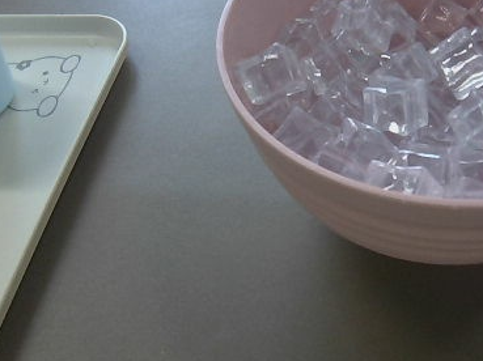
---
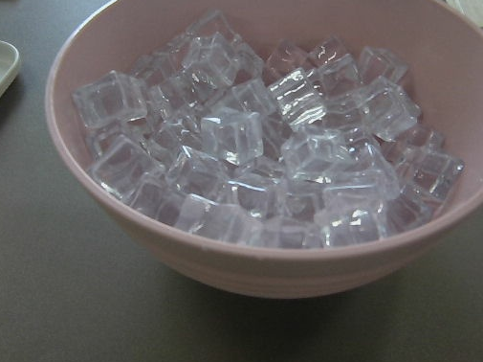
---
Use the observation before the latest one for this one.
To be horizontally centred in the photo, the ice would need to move left.
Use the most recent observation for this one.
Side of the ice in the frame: left.
